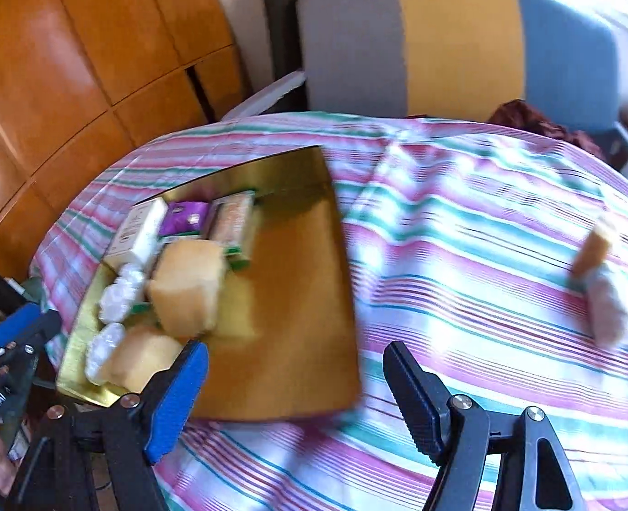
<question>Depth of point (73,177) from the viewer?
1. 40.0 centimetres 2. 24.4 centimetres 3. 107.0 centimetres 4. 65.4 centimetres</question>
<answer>4</answer>
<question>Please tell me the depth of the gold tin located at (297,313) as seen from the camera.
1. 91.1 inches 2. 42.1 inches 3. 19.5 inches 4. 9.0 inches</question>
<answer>4</answer>
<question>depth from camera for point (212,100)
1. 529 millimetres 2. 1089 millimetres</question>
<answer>2</answer>
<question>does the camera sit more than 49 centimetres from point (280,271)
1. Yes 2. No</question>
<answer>2</answer>
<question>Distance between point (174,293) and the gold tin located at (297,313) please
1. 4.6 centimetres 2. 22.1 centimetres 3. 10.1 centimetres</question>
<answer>3</answer>
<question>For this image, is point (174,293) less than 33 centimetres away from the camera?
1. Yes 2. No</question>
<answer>1</answer>
